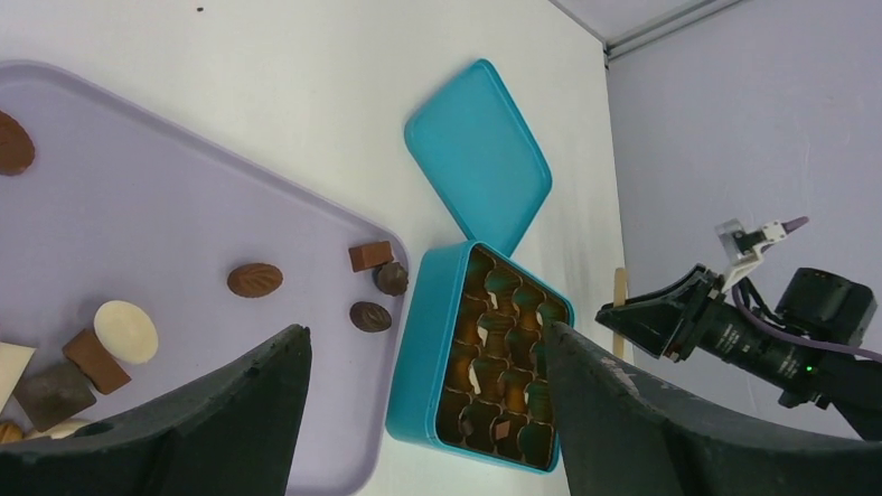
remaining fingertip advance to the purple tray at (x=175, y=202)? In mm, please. 155
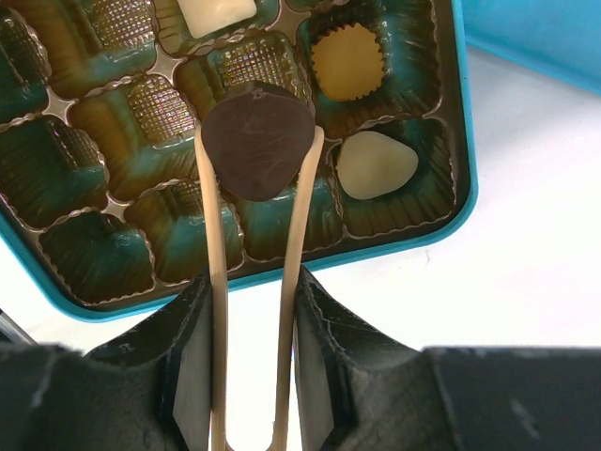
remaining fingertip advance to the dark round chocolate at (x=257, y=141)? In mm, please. 8
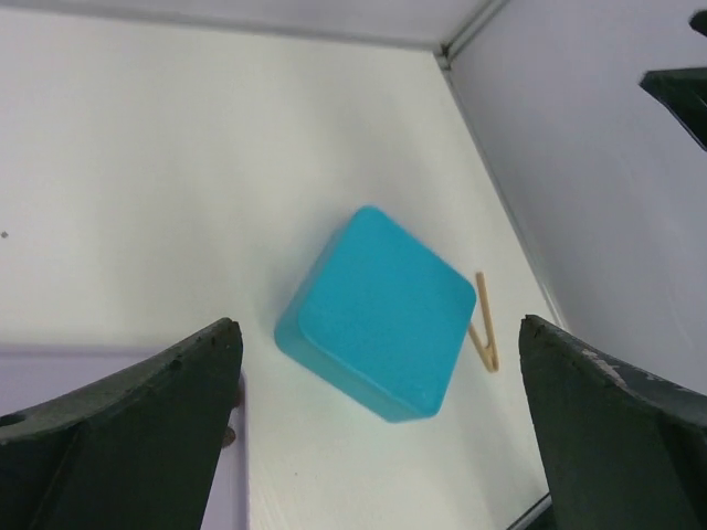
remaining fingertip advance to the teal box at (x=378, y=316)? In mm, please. 197
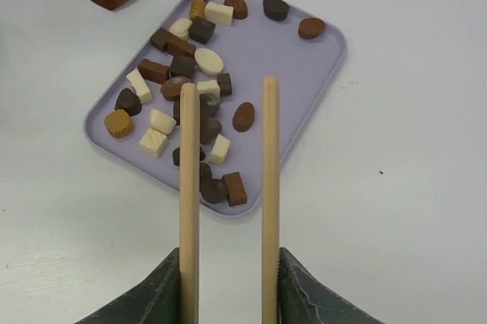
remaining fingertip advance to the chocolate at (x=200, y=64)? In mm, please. 375
